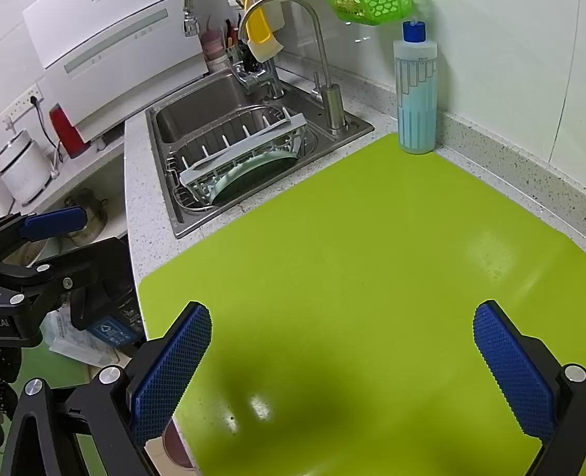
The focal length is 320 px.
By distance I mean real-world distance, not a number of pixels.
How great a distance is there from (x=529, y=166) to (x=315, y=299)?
1.073 feet

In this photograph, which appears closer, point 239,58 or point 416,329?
point 416,329

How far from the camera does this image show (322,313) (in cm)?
34.5

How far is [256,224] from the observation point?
1.513 feet

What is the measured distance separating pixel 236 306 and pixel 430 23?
471 millimetres

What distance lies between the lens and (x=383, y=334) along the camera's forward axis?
12.21 inches

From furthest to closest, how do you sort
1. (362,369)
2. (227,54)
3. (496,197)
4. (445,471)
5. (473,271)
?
1. (227,54)
2. (496,197)
3. (473,271)
4. (362,369)
5. (445,471)

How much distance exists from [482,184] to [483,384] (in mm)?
285

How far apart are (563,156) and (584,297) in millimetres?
176

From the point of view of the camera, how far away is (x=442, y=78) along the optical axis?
0.402 metres

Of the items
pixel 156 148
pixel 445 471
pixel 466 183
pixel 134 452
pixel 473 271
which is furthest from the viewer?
pixel 156 148

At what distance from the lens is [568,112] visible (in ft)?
0.792

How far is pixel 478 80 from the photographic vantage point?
1.129 feet

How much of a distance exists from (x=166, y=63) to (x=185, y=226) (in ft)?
2.489

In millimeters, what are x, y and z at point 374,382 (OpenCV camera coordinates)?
(74, 141, 280)

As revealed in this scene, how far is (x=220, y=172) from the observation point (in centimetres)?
50.4

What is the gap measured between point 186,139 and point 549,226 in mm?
769

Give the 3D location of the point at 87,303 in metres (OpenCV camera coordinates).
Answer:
(-0.869, 0.280, 1.120)

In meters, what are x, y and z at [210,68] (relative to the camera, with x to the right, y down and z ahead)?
(-0.329, -0.617, 1.052)

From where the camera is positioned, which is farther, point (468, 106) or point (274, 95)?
point (274, 95)

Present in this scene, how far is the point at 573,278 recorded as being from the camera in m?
0.265

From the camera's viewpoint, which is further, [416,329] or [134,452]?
[416,329]

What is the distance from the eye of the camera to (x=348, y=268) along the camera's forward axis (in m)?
0.375
